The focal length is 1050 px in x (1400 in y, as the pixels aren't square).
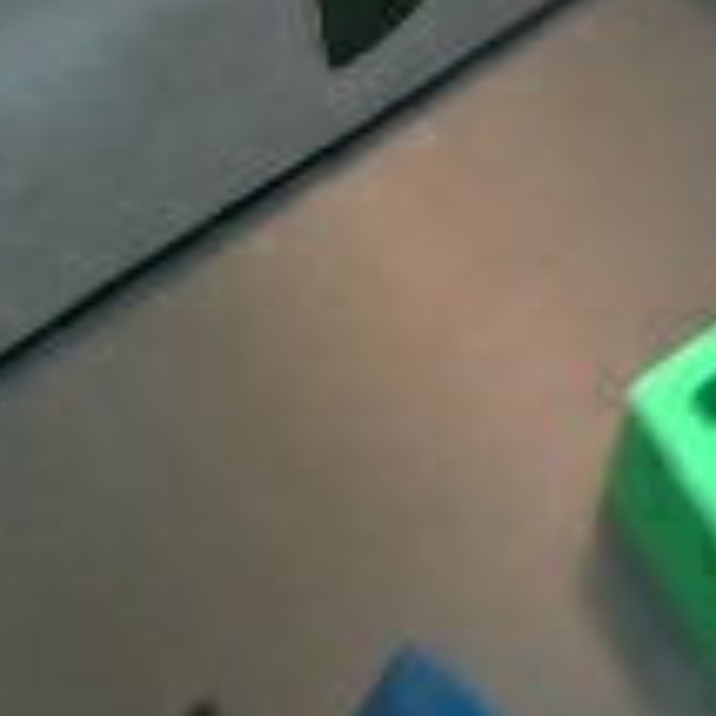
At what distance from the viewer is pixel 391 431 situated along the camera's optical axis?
0.40 metres

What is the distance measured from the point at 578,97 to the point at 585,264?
0.08 m

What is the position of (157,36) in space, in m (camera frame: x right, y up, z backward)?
(-0.078, 0.096, -0.440)

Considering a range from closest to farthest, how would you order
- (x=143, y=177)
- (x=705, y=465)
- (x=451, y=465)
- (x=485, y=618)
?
1. (x=705, y=465)
2. (x=485, y=618)
3. (x=451, y=465)
4. (x=143, y=177)

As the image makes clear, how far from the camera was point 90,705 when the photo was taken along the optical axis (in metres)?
0.35

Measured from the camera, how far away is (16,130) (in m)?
0.42

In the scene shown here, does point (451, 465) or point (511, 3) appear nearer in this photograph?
point (451, 465)

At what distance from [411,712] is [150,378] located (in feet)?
0.74

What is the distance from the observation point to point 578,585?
0.37 m

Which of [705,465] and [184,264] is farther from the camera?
[184,264]

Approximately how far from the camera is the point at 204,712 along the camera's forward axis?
272mm

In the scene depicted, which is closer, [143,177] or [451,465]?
[451,465]

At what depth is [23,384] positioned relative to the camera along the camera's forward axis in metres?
0.41

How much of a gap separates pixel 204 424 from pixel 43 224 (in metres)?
0.08

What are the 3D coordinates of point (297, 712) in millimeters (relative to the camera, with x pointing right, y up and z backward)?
(-19, -88, -349)

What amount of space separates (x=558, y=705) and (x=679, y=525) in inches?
2.46

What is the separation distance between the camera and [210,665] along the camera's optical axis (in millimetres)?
358

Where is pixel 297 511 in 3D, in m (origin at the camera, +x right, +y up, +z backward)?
(-0.021, -0.042, -0.387)

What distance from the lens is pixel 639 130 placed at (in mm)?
488

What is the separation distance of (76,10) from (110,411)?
0.388ft

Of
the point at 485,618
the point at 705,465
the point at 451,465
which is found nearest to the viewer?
the point at 705,465

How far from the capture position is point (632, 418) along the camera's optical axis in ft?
1.16

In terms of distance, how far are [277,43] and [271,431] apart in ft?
0.44
